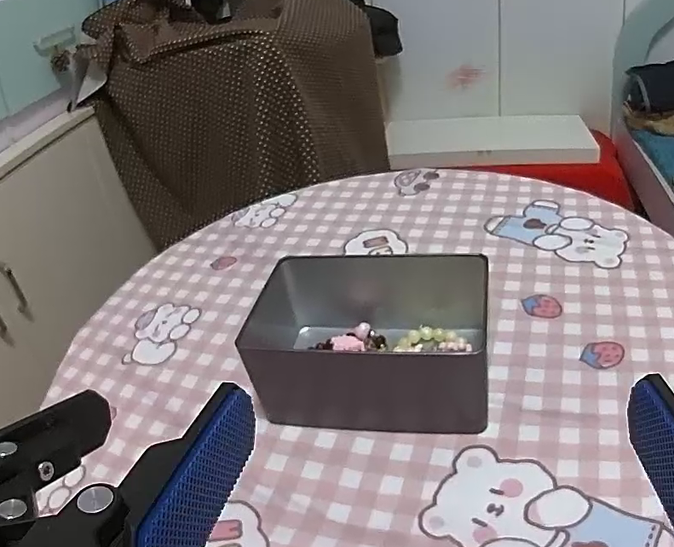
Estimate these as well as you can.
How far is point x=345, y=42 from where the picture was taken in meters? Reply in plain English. Approximately 1.123 m.
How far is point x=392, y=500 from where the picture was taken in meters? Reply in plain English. Approximately 0.274 m.
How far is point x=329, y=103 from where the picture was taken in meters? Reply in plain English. Approximately 1.112 m.
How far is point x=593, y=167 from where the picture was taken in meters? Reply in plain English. Approximately 1.303 m.
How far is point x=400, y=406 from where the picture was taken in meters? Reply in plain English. Approximately 0.297 m.
